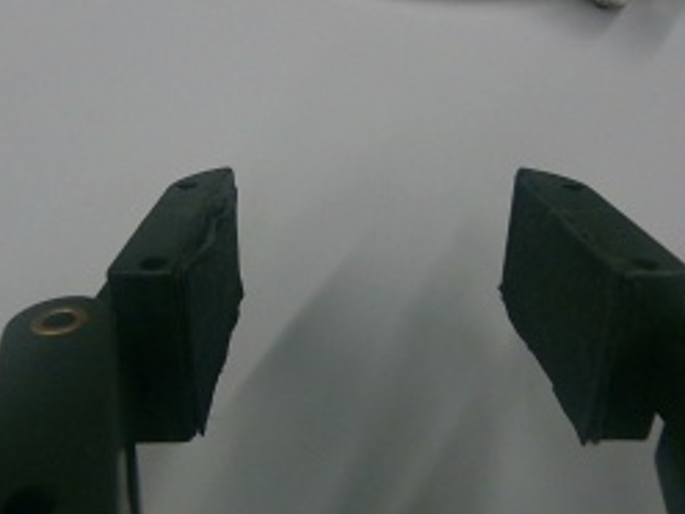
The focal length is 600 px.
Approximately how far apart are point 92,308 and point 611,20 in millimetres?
143

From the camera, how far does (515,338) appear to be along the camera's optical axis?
11.2 centimetres

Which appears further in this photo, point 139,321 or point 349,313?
point 349,313

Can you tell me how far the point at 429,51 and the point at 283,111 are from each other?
0.041 m

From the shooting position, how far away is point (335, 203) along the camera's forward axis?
0.129 metres

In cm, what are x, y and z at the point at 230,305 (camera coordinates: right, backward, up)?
(-1.8, -9.5, -0.8)

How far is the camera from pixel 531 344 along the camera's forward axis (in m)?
0.093

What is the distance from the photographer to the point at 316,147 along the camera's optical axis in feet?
0.449

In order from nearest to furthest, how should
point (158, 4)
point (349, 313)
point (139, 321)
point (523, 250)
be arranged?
1. point (139, 321)
2. point (523, 250)
3. point (349, 313)
4. point (158, 4)

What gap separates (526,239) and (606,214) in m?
0.013

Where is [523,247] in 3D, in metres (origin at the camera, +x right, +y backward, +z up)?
(0.028, -0.094, 0.002)

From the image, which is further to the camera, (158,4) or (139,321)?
(158,4)

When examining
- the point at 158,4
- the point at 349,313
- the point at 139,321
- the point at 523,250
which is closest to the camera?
the point at 139,321

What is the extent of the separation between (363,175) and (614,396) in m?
0.073

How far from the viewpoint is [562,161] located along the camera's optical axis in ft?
0.430

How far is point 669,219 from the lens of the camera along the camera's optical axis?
122 mm

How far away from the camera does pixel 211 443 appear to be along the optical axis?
0.106 metres

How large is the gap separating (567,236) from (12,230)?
11.5 cm

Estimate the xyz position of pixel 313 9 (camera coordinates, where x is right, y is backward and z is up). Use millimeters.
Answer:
(-8, -160, 67)

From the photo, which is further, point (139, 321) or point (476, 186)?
point (476, 186)

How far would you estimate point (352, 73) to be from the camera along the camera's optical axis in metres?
0.148

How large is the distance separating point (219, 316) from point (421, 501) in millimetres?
46

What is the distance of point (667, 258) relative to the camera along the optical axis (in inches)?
2.91
